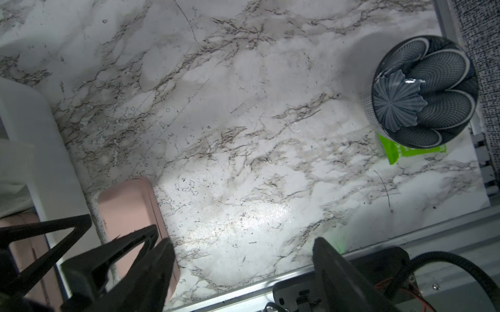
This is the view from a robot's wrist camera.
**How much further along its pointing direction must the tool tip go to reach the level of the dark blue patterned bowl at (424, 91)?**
about 174 mm

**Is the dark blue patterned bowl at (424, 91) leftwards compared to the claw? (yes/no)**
no

